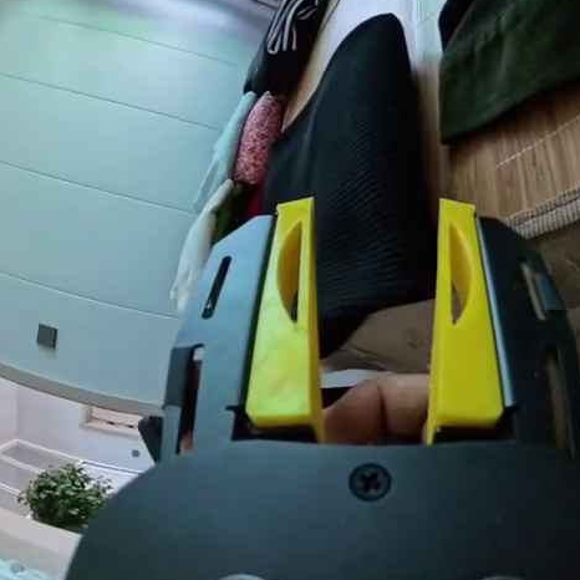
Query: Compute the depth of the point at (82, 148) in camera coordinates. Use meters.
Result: 2.23 m
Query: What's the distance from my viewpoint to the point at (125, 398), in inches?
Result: 83 in
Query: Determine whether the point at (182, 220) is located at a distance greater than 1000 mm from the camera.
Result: Yep
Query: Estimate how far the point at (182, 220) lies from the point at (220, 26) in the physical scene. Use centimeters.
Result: 184 cm
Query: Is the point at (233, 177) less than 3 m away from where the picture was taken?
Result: Yep
